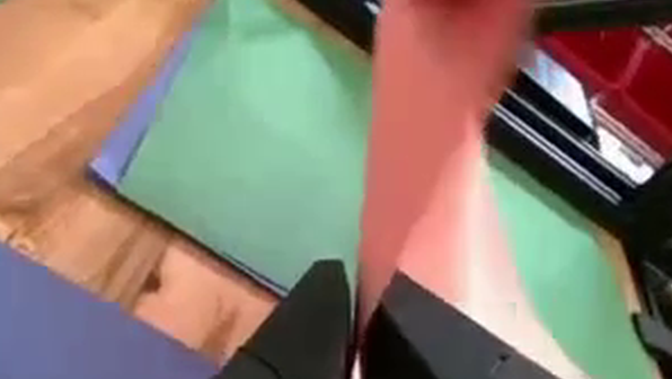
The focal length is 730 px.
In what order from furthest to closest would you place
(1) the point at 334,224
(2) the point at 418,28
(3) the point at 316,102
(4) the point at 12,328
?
1. (3) the point at 316,102
2. (1) the point at 334,224
3. (4) the point at 12,328
4. (2) the point at 418,28

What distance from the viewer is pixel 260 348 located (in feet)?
0.248

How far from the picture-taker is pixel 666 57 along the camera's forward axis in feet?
7.966

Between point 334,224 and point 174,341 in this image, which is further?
point 334,224

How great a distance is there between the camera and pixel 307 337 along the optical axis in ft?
0.261

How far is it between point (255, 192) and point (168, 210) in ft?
0.164

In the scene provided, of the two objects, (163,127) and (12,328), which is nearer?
(12,328)

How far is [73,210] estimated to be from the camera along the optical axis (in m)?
0.241

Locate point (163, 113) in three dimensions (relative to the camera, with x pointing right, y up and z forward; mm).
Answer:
(-74, 32, 306)

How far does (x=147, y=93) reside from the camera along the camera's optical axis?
0.309 m

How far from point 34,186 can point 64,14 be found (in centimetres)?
10.9

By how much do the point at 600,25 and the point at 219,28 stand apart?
22.7 cm

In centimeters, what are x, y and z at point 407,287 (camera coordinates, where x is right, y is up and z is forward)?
(0.9, -1.3, 9.7)

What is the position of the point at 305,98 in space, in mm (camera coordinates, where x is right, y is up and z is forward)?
(-17, 49, 391)

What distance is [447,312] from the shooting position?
0.292ft

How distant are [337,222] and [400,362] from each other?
0.255m

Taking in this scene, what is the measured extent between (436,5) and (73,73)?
0.226 m

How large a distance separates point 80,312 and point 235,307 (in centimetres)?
6.0

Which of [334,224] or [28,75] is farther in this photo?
[334,224]

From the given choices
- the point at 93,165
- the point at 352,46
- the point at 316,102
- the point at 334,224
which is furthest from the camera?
the point at 352,46

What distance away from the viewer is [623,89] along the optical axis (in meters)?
2.502

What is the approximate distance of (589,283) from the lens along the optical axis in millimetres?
448

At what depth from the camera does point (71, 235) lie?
0.764 feet
